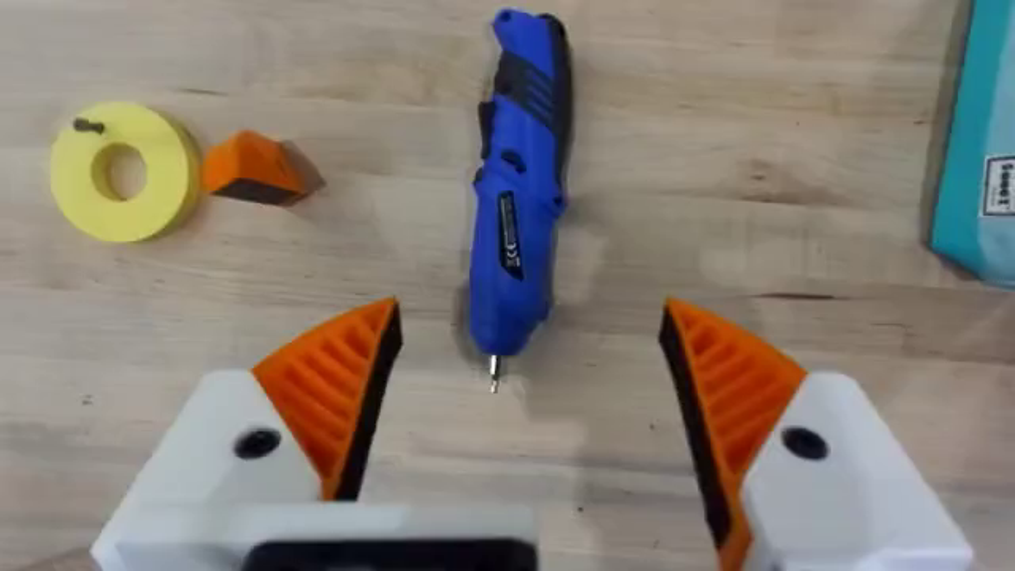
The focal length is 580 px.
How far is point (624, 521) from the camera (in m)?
0.381
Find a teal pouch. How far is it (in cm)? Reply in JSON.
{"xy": [984, 145], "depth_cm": 33.3}
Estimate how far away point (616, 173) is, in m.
0.371
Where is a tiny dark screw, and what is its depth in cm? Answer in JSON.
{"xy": [88, 124], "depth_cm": 35.4}
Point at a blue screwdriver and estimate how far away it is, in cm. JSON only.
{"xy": [516, 208], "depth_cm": 33.2}
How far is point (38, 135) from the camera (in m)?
0.380
